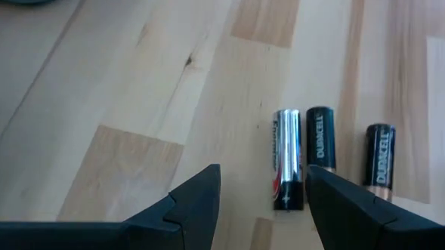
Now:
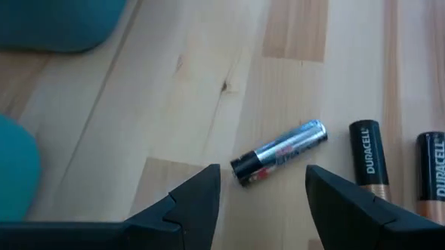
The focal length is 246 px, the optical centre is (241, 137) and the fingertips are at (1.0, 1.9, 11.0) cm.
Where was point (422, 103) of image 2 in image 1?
[376, 96]
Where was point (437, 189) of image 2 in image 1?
[378, 176]
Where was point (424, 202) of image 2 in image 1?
[367, 187]
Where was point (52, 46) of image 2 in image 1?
out of view
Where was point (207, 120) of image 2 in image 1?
[168, 93]
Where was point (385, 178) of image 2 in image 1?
[333, 162]
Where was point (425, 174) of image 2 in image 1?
[370, 162]
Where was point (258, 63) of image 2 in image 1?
[225, 42]
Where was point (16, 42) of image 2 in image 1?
out of view
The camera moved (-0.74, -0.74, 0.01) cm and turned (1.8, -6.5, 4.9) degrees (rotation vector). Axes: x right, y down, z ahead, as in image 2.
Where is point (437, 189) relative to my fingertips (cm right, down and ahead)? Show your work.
Match in image 1: (378, 176)
Lens distortion: small
Without the rotation = (378, 176) rotated by (-1.8, 6.5, -4.9) degrees = (422, 173)
Shift in y = 173 − 189 = -16 px
Pixels from centre = 173 − 137 = 36 px
Depth = (focal length × move down − pixels from centre × move ahead) ÷ shift = (246 × (-0.74) − 36 × 0.01) ÷ (-16) = (-182.04 − 0.36) ÷ (-16) = -182.4 ÷ (-16) = 11.4 cm
Right of the camera ≈ 9.3 cm
Down from the camera ≈ 2.4 cm
Offset = (right, down, depth) − fingertips = (9.3, 2.4, 11.4) − (1.0, 1.9, 11.0) = (8.3, 0.5, 0.4) cm
Between the fingers? no
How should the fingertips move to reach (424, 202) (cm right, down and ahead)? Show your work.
Match in image 1: (367, 187)
Lens distortion: small
Without the rotation = (367, 187) rotated by (-1.8, 6.5, -4.9) degrees = (410, 186)
Shift in y = 186 − 202 = -16 px
Pixels from centre = 186 − 137 = 49 px
Depth = (focal length × move down − pixels from centre × move ahead) ÷ shift = (246 × (-0.74) − 49 × 0.01) ÷ (-16) = (-182.04 − 0.49) ÷ (-16) = -182.53 ÷ (-16) = 11.4 cm
Right of the camera ≈ 8.7 cm
Down from the camera ≈ 3.0 cm
Offset = (right, down, depth) − fingertips = (8.7, 3.0, 11.4) − (1.0, 1.9, 11.0) = (7.7, 1.1, 0.4) cm
Between the fingers? no
